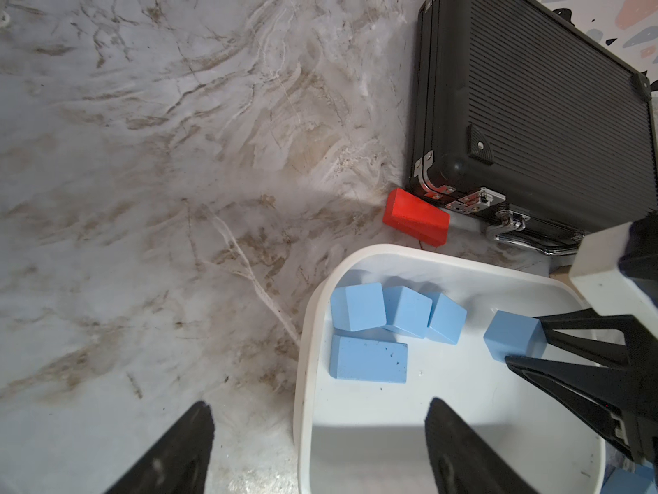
Prompt: distance left right from fingers to the red block at (416, 217)?
Response: Right: 8.6 cm

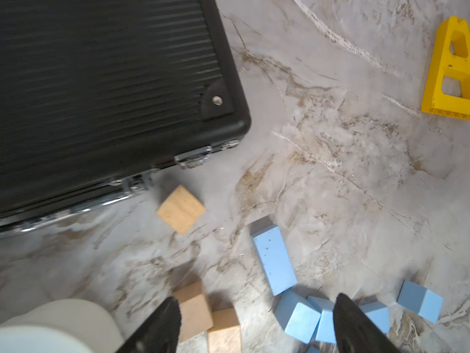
Prompt: distance left right from fingers to the long blue bar?
Response: Right: 1.7 cm

